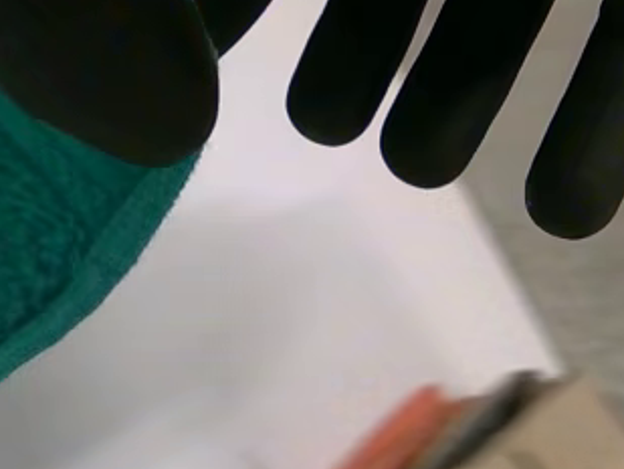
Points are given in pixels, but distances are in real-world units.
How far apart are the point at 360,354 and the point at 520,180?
0.279 meters

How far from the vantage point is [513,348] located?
0.656m

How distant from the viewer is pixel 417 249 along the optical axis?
60.0 cm

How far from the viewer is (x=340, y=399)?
0.454 meters

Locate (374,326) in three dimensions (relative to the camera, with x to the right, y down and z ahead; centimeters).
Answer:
(4.0, 5.8, 51.2)

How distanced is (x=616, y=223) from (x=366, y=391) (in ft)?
0.988

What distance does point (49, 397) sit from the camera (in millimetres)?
320

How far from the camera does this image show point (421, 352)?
54.2 centimetres

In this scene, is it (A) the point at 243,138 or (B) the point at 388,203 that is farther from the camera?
(B) the point at 388,203

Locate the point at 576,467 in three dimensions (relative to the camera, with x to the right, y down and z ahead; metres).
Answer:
(0.112, 0.099, 0.338)

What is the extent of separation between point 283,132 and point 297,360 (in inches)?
6.33

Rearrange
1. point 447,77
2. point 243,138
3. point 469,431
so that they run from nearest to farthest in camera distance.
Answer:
point 447,77, point 469,431, point 243,138

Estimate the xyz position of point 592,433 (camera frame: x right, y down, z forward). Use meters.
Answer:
(0.126, 0.089, 0.357)

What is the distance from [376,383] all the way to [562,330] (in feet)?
0.934

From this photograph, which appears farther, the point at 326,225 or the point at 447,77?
the point at 326,225

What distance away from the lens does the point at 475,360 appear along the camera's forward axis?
59.5 cm

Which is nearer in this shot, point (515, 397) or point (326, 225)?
point (515, 397)

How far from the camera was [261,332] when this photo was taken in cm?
42.8

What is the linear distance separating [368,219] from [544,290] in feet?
0.750

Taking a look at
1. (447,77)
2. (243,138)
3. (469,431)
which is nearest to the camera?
(447,77)

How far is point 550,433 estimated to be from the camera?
1.104 ft

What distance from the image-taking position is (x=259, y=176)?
1.583 feet

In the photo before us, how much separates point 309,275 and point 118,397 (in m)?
0.166
